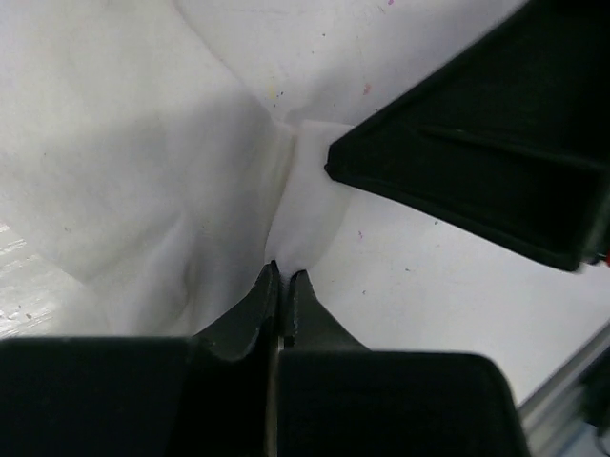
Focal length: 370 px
**Question:** How far does the camera sit from the spot at (x=242, y=177)?
**Answer:** The camera is 149 mm from the spot at (x=242, y=177).

**Question:** How far does the spot at (x=242, y=177) sit from the spot at (x=380, y=128)?
**Answer:** 60 mm or so.

**Question:** Next, the distance between the spot at (x=596, y=327) and the spot at (x=233, y=328).
**Answer:** Just about 357 mm.

**Question:** The spot at (x=124, y=31) is how far from the camera?
**Answer:** Roughly 122 mm.

**Question:** Any idea how far the spot at (x=45, y=438) is from the spot at (x=124, y=31)?
**Answer:** Looks like 130 mm.

**Question:** So how far away from us is the spot at (x=596, y=327) in this picture?
**Answer:** I'd say 315 mm.

**Question:** Is the spot at (x=233, y=328) or the spot at (x=98, y=152) the nearer one?
**Answer:** The spot at (x=233, y=328) sits closer.

**Question:** Does the spot at (x=45, y=438) appear closer to the camera than the spot at (x=380, y=128) in this picture?
**Answer:** Yes.

